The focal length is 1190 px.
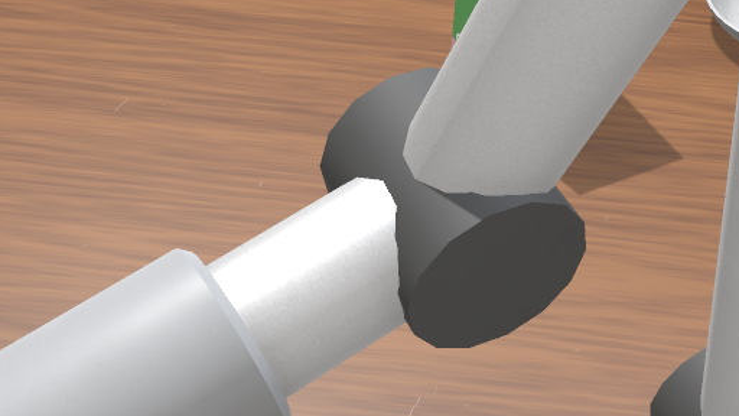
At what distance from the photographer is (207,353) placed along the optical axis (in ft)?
0.97

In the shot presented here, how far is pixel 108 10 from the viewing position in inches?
35.88

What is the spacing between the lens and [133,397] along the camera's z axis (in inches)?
11.50

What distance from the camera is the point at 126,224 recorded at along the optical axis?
75.5 cm

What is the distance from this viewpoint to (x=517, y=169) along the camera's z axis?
0.30 m

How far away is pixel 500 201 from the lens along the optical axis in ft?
1.01

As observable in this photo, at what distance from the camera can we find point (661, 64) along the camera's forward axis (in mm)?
882

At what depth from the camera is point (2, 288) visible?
716 mm

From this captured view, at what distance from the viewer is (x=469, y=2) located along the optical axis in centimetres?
80.4
